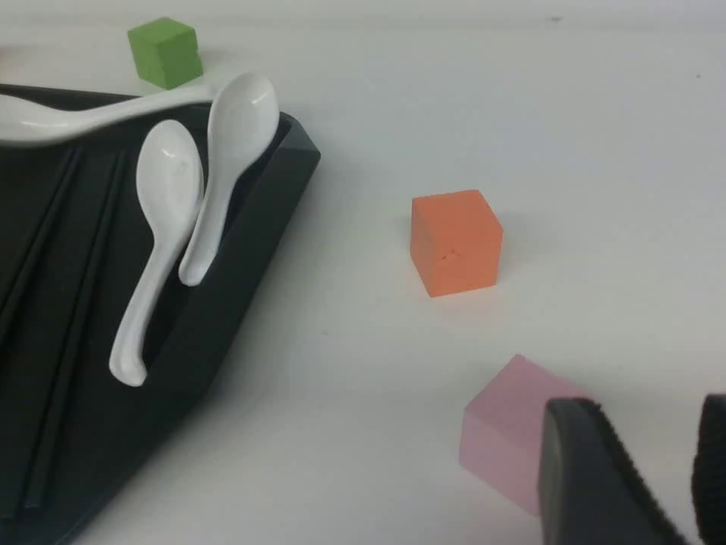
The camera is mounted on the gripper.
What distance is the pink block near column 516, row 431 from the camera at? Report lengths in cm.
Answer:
22.4 centimetres
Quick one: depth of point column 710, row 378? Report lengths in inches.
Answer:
11.0 inches
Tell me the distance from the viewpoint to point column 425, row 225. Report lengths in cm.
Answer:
30.8 centimetres
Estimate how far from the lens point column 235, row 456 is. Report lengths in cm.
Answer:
25.7 centimetres
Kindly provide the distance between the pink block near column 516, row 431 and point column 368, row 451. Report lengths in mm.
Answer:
61 millimetres
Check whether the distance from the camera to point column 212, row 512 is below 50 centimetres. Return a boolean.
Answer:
true
